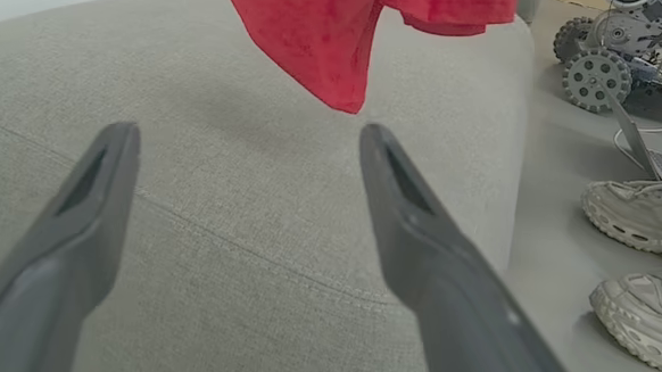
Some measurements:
[request] Estimate how far from the lens pixel (481, 15) is. (Unit: inches) A rough figure will do. Just the number.
[reply] 13
[request] If I drew a straight line from pixel (443, 139) to pixel (481, 15), how long would it be? (Unit: inches) A rough figure will do. Just the number.
[reply] 7
[request] Tell me whether pixel (443, 139) is closer to the camera than pixel (501, 123). (yes/no)
[reply] Yes.
[request] how far apart pixel (428, 120) and pixel (577, 63)
(Unit: inches) A rough figure will do. Just the number.
[reply] 52
